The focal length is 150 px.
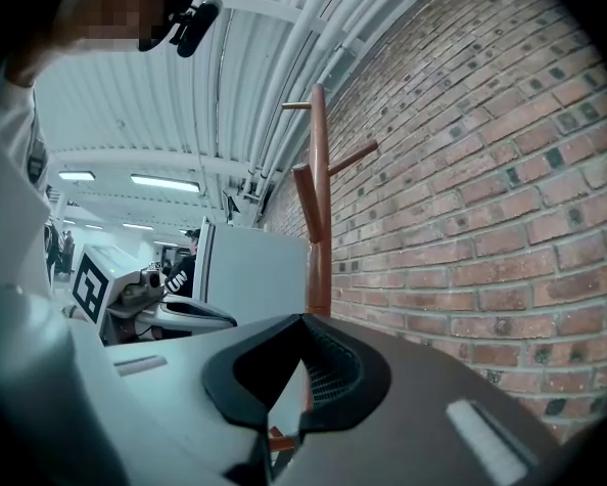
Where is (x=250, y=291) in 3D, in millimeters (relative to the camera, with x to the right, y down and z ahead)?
(-242, 221, 671)

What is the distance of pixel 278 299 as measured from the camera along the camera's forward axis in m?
0.719

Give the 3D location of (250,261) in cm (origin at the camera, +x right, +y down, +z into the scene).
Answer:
(-24.8, 8.7, 70.1)

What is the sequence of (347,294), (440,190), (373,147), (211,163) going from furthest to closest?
(211,163), (347,294), (440,190), (373,147)

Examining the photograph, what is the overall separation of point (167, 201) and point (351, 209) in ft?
14.804

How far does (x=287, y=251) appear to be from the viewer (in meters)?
0.794

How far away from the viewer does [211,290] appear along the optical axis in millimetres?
597

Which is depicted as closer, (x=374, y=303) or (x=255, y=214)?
(x=374, y=303)

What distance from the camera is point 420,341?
303mm

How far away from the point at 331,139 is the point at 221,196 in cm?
298.3

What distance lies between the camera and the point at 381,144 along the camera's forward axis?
0.494 m

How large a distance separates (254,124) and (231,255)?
1.648m

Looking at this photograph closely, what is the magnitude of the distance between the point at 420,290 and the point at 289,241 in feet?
2.038

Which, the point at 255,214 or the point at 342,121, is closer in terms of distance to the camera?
the point at 342,121

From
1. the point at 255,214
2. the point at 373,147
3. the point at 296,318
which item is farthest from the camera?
the point at 255,214

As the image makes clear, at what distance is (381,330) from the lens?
42.2cm

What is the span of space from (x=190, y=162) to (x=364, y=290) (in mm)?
2588

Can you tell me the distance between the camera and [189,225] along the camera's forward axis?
397.4cm

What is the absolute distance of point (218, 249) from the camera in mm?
646

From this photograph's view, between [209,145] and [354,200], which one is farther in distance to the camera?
[209,145]

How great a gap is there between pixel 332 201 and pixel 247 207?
2.476 meters

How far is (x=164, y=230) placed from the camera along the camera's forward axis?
396.1cm

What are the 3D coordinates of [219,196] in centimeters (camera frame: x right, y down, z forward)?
(-182.7, -99.3, 303.0)
